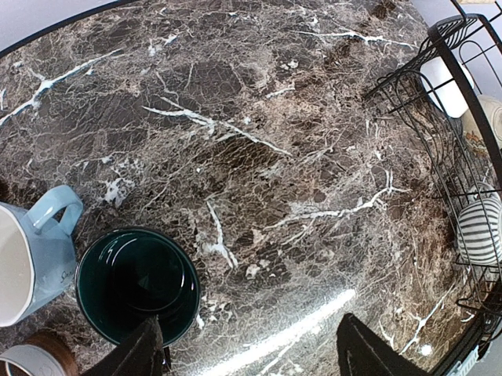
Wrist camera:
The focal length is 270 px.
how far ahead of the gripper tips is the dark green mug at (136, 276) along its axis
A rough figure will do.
0.12 meters
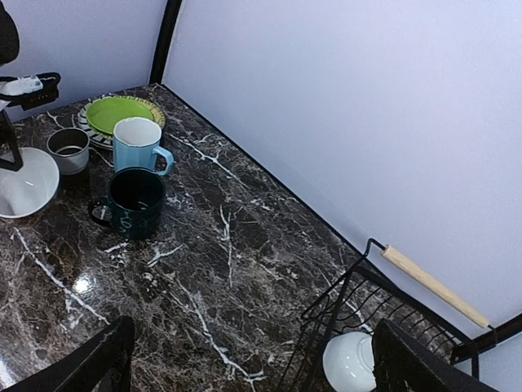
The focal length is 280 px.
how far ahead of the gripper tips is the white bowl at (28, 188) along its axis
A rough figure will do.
0.22 meters
